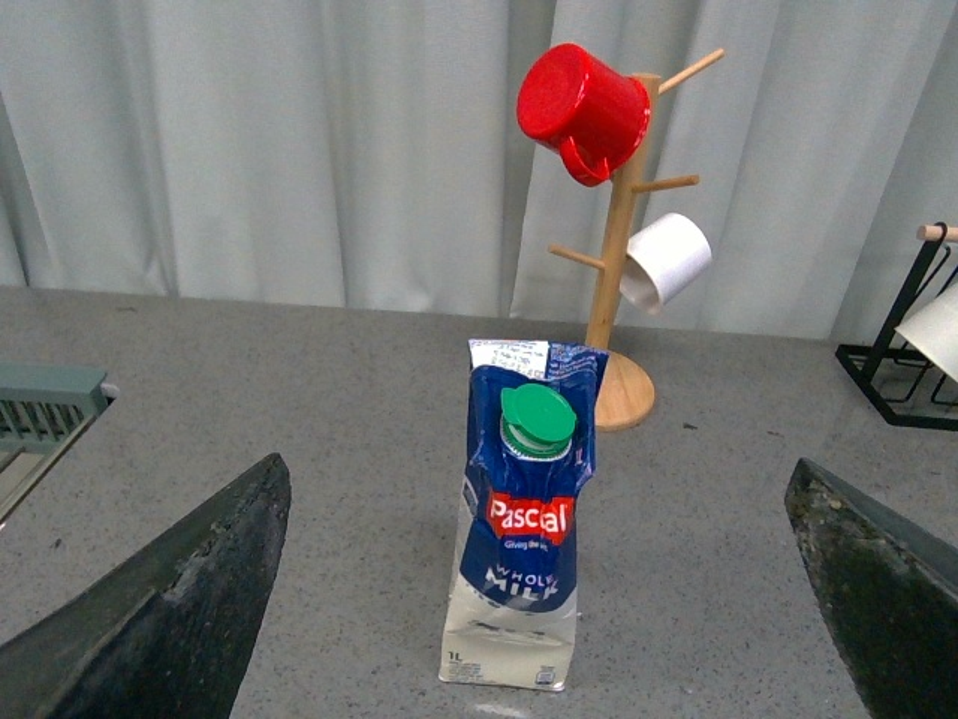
(1) how wide would u say the red cup is
(Unit: inches) Number only.
Solution: 4
(2) What distance is the red cup from the camera at? (Unit: inches) Number only.
Solution: 15
